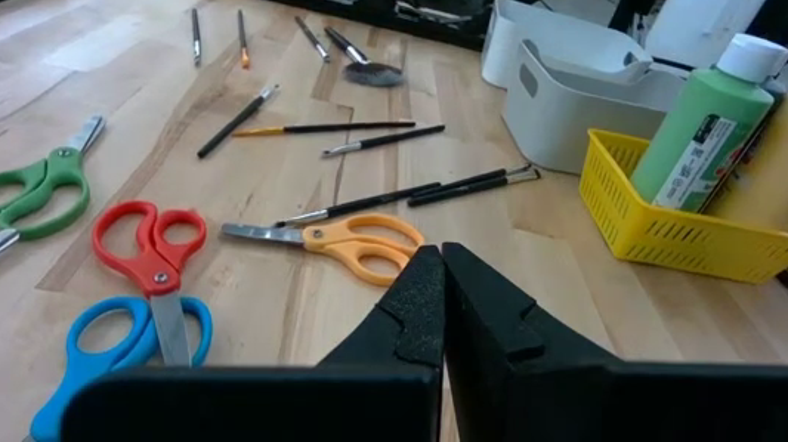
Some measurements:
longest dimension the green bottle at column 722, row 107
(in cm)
about 11.8 centimetres
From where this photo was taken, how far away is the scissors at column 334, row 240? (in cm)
about 29.1 centimetres
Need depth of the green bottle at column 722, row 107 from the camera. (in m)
about 0.295 metres
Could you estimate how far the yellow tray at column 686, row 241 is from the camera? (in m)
about 0.332 metres
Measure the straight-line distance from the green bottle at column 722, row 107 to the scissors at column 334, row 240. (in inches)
about 10.0 inches
